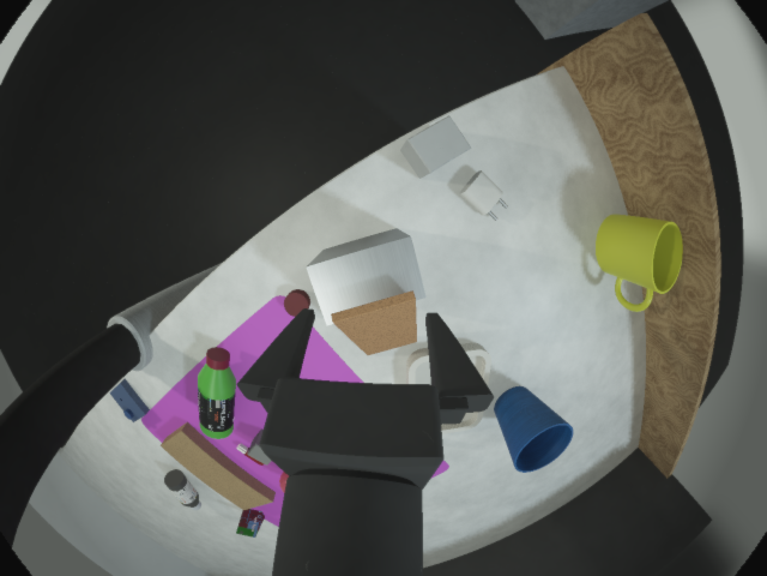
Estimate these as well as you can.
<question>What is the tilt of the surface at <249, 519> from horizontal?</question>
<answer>~90 degrees</answer>
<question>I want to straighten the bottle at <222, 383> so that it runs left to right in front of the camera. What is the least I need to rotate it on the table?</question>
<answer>~71 degrees</answer>
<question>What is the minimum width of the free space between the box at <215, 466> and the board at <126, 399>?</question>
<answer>~5.6 centimeters</answer>
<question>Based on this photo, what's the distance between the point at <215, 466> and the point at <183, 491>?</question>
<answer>~15.4 centimeters</answer>
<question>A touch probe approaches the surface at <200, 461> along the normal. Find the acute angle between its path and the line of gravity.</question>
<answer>~0 degrees</answer>
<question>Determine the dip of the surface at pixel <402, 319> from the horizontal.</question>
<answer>~50 degrees</answer>
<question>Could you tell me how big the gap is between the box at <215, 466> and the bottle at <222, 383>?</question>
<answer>~6.7 centimeters</answer>
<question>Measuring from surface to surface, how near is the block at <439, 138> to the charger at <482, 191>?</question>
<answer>~2.8 centimeters</answer>
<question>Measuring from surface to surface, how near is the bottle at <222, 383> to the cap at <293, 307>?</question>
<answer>~9.5 centimeters</answer>
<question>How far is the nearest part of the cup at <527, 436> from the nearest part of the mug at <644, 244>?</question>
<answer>~17.1 centimeters</answer>
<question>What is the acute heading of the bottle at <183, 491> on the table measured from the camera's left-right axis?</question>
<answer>~86 degrees</answer>
